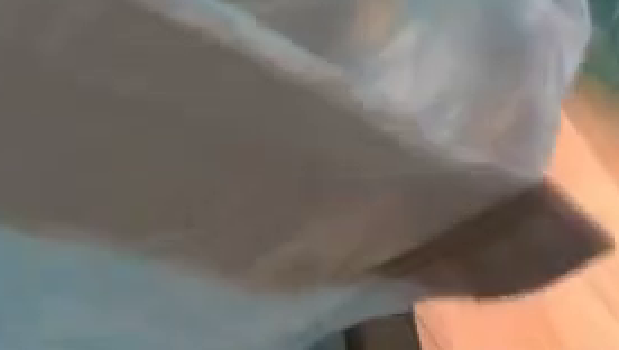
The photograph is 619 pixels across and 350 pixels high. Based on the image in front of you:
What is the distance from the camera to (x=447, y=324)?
0.422 m

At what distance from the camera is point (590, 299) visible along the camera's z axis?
417 millimetres

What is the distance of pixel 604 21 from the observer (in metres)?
0.459

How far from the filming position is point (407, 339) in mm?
415
